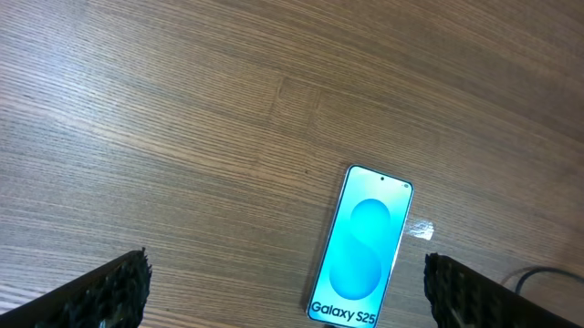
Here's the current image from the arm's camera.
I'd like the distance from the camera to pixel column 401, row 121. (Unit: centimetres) ~29.7cm
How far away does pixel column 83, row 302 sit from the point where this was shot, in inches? ~2.6in
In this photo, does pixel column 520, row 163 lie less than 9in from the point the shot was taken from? no
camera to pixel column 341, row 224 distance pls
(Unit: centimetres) ~27.2cm
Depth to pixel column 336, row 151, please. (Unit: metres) ~0.281m
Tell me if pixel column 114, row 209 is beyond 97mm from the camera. yes
